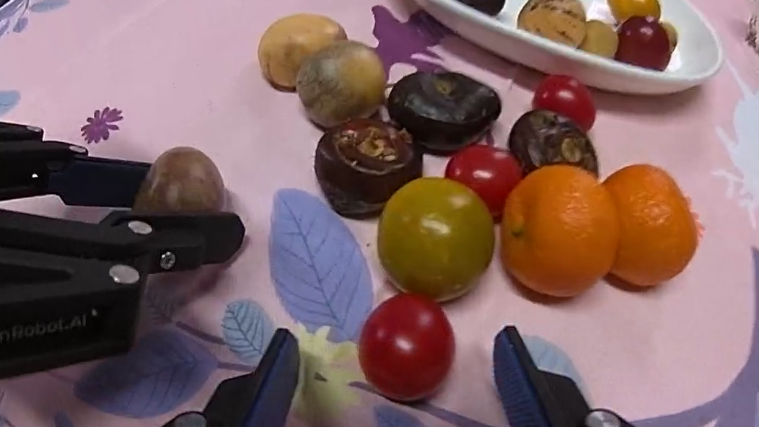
In the robot's view, is the tomato at column 405, row 339 wider than 0.5 in? Reply YES or NO. Answer: YES.
Is the brown fruit at column 289, row 39 at a larger or smaller distance from the camera than the tomato at column 405, row 339? Say farther or closer. Answer: Farther.
From the camera's view, compared with the brown fruit at column 289, row 39, is the tomato at column 405, row 339 right or left? Answer: Right.
Image-space vertical direction needed to move the brown fruit at column 289, row 39 onto the tomato at column 405, row 339: up or down? Answer: Down.
